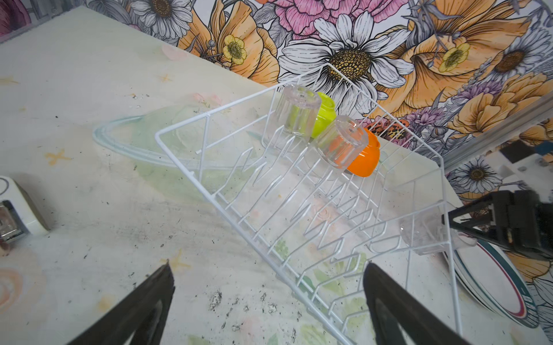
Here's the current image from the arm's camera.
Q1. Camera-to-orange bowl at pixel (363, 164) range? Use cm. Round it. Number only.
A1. 40

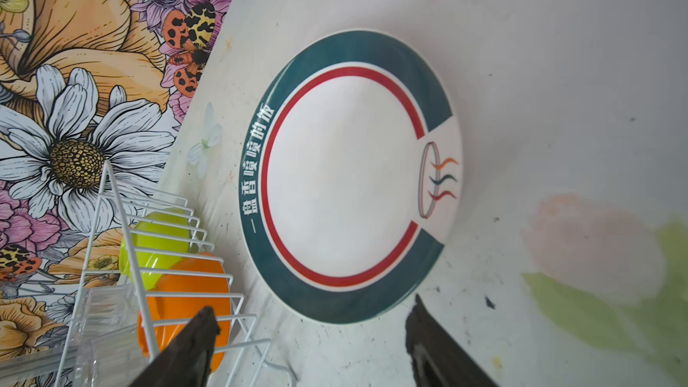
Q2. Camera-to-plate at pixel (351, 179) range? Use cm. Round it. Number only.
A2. 20

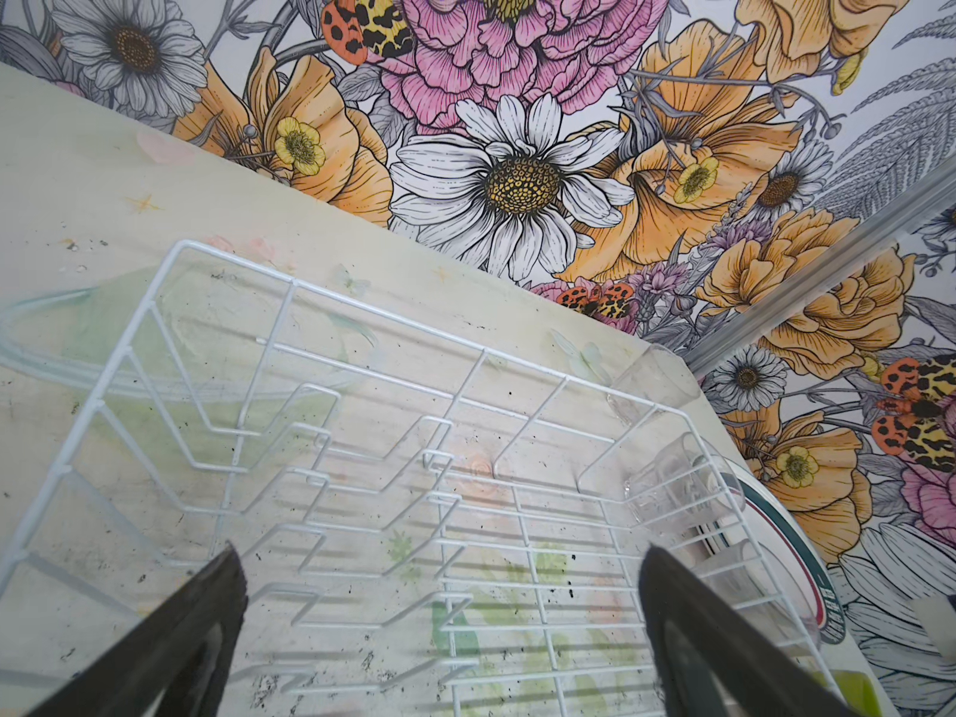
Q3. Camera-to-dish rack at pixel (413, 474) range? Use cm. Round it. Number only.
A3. 34

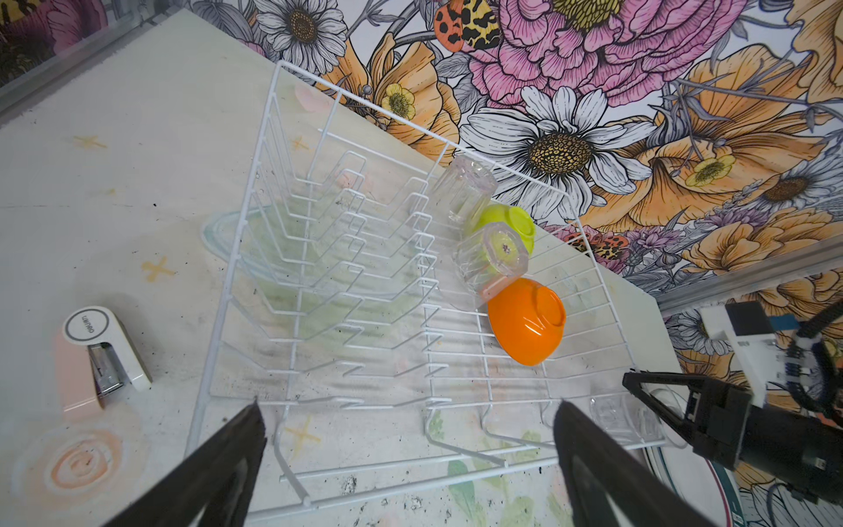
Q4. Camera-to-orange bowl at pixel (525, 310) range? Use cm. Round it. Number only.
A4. 37

